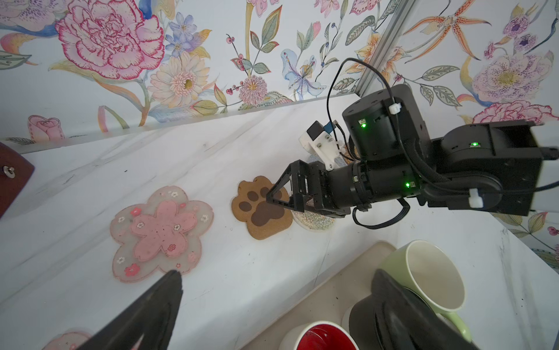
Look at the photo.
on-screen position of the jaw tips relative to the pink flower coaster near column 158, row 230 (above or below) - Below.
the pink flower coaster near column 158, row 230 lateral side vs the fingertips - Left.
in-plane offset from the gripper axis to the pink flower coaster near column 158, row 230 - 19.2 cm to the left, then 13.9 cm down.
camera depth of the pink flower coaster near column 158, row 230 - 32.3 cm.
